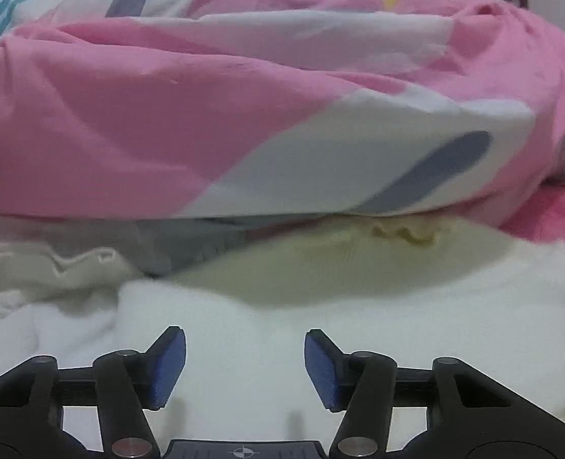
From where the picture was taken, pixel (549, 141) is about 0.380 meters away.
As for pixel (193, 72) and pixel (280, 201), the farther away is pixel (280, 201).
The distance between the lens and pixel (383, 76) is 0.252 meters.
